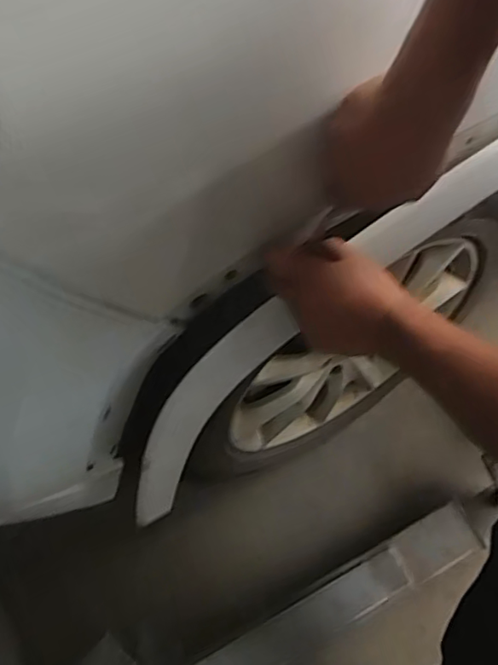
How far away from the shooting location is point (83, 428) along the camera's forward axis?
633 millimetres

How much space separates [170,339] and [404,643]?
2.227 ft

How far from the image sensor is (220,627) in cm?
98.2

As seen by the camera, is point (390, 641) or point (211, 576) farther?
point (211, 576)

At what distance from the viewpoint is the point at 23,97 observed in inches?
17.33

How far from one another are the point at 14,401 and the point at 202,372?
174 millimetres

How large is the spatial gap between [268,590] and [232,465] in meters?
0.260

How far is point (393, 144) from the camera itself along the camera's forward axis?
0.382 metres

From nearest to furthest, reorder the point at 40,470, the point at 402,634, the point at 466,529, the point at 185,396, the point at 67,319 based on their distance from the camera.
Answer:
the point at 67,319 → the point at 185,396 → the point at 40,470 → the point at 402,634 → the point at 466,529

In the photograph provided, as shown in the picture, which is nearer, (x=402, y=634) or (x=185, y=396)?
(x=185, y=396)

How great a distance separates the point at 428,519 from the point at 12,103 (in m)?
0.915

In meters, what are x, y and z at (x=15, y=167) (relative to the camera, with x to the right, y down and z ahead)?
(-0.168, -0.117, 0.431)

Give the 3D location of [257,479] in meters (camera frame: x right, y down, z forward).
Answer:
(0.020, 0.315, 1.184)

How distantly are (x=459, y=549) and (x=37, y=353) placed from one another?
2.660ft

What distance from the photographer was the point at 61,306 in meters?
0.461

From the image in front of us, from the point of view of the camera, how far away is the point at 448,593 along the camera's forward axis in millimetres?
927

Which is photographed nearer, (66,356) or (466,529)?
(66,356)

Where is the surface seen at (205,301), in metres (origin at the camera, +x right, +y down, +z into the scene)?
(-0.039, -0.025, 0.526)

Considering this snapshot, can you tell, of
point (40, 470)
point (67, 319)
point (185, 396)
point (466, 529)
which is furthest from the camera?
point (466, 529)

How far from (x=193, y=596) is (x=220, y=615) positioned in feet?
0.210

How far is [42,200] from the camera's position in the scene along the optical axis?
44.2 centimetres

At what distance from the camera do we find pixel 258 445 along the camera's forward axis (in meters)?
1.012

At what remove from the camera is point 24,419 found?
55.6 cm
